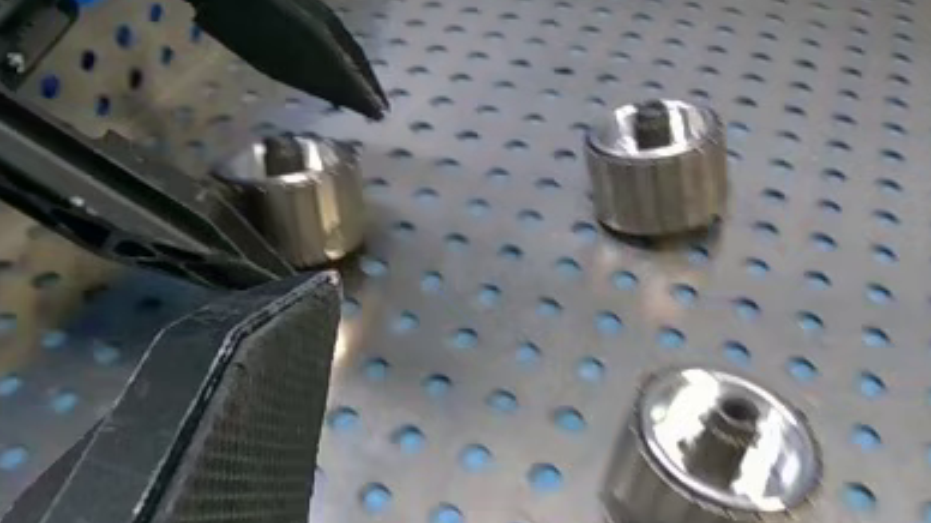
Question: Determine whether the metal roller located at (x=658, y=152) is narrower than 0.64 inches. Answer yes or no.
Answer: No.

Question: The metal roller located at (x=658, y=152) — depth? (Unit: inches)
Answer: About 9.2 inches from the camera.

